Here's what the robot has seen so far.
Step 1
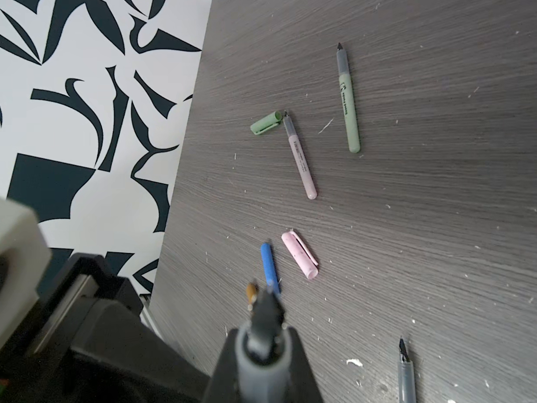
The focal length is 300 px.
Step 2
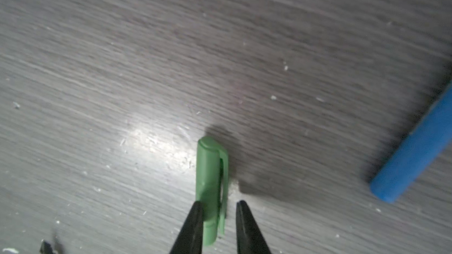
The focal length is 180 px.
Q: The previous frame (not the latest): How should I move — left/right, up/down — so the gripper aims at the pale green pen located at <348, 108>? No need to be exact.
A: Right: 91 millimetres; up: 9 millimetres.
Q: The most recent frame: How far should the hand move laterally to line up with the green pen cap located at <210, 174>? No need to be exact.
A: Left: 4 millimetres.
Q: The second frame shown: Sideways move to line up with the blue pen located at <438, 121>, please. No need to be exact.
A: Right: 90 millimetres.
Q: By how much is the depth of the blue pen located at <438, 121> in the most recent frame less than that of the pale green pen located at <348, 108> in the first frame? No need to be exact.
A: 222 millimetres.
